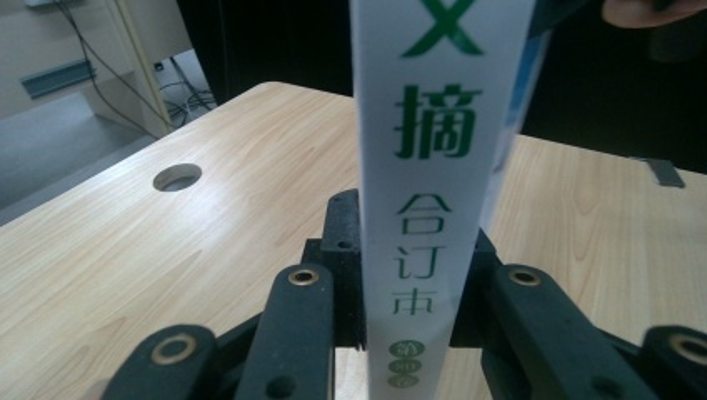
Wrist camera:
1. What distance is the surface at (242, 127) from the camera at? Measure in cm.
It's about 46.1 centimeters away.
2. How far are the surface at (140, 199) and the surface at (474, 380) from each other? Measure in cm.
Just about 33.3 centimeters.
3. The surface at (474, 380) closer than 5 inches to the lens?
no
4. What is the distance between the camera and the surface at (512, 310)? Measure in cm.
The depth is 6.4 centimeters.
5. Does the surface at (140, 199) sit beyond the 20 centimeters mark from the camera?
yes
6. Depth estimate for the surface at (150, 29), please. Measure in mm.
That's 1356 millimeters.
